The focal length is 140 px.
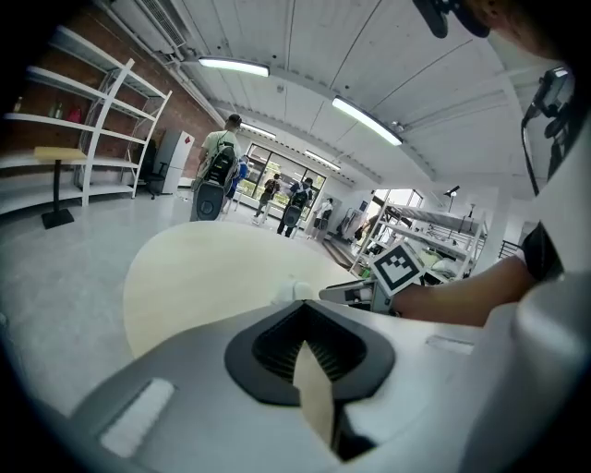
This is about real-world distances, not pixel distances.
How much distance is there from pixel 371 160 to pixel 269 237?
3587 millimetres

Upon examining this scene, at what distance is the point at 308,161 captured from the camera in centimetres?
458.7

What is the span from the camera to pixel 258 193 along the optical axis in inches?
188.09

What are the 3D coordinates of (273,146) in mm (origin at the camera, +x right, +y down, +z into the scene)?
(-925, -3063, 4410)

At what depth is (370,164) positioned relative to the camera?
11.076ft

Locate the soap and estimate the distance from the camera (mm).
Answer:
(297, 293), 312 mm

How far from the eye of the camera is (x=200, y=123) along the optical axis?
2876 millimetres

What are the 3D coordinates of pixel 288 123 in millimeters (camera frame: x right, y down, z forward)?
(-299, -2850, 3061)

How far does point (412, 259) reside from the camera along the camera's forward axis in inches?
6.81

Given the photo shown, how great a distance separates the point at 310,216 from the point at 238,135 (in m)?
4.07

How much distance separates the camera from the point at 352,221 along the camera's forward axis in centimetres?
508.8

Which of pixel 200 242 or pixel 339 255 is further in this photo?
pixel 339 255

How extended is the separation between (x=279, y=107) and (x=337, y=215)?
3.86m

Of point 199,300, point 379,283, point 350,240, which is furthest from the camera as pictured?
point 350,240

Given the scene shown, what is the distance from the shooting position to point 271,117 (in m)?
3.05

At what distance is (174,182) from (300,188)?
2968 millimetres

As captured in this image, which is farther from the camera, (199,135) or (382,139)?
(199,135)

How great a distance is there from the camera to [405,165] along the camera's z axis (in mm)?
2479
